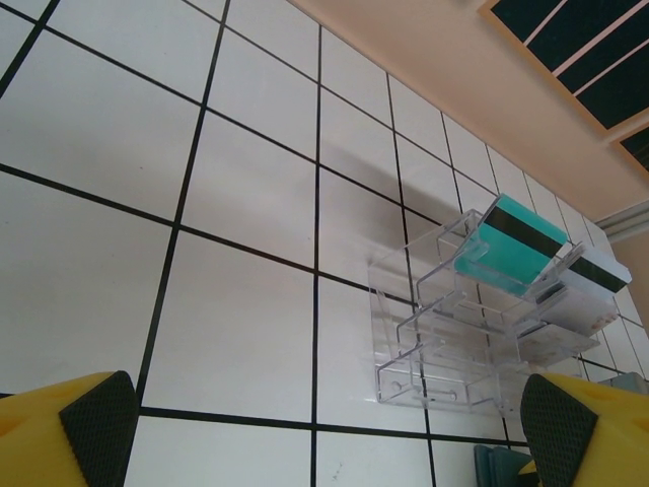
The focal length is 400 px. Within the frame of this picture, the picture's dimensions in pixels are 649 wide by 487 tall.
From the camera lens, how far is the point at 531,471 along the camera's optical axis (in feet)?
0.943

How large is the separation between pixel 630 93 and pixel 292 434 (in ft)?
2.126

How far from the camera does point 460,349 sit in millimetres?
347

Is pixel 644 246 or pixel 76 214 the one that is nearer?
pixel 76 214

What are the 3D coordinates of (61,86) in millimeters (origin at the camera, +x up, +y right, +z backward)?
(90, -148, -224)

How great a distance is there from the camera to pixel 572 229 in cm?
67.0

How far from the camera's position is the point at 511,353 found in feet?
1.100

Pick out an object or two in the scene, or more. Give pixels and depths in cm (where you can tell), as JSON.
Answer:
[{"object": "white card", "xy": [593, 289], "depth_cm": 32.1}, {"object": "teal card", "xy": [507, 249], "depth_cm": 26.8}, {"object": "clear tray", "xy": [436, 346]}]

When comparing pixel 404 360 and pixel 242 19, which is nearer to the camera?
pixel 404 360

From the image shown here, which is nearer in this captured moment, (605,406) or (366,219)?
(605,406)

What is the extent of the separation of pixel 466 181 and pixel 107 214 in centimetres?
41.4

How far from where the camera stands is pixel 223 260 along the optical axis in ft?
0.793

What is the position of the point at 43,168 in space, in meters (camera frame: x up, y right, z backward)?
(0.039, -0.141, -0.200)

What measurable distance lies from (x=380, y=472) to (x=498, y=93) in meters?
0.510

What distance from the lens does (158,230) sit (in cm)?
22.5

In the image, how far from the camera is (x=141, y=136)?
24.3cm

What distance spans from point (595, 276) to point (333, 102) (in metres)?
0.273

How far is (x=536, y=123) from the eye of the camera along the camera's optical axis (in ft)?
1.963
